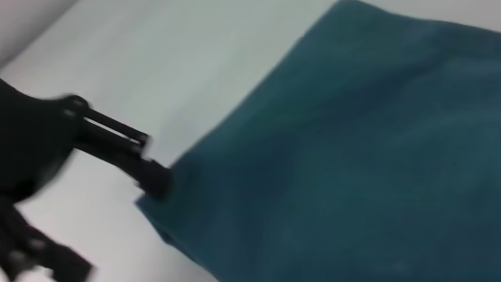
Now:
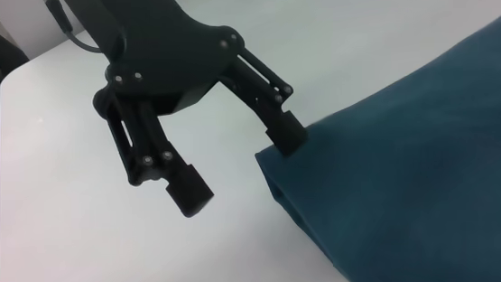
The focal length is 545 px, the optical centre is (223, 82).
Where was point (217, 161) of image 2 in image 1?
[106, 216]
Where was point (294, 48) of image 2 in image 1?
[161, 80]
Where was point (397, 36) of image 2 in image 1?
[249, 46]
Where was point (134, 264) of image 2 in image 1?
out of view
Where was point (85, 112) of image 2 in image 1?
out of view
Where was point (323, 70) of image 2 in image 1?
[191, 96]
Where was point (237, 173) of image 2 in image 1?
[127, 223]
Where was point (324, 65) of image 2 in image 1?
[190, 90]
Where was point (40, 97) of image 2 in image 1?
out of view
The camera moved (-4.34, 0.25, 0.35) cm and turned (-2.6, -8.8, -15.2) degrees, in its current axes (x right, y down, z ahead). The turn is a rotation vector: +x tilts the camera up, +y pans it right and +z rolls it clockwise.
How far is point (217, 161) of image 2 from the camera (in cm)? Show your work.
Match in image 1: (106, 216)
Lens distortion: small
Without the rotation = (106, 216) rotated by (2.6, 8.8, 15.2) degrees = (165, 164)
Shift in x = 165 - 217 = -52 px
Pixels from centre = 165 - 223 = -58 px
Depth = (focal length × move right - pixels from centre × move ahead) / shift = (545 × (-4.34) - (-58) × 0.35) / (-52) = (-2365.3 - (-20.3)) / (-52) = -2345 / (-52) = 45.1 cm
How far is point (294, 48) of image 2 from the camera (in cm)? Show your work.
Match in image 1: (161, 80)
Lens distortion: small
Without the rotation = (161, 80) rotated by (2.6, 8.8, 15.2) degrees = (250, 50)
Shift in x = 250 - 294 = -44 px
Pixels from centre = 250 - 223 = 27 px
Depth = (focal length × move right - pixels from centre × move ahead) / shift = (545 × (-4.34) - 27 × 0.35) / (-44) = (-2365.3 - 9.45) / (-44) = -2374.75 / (-44) = 54.0 cm
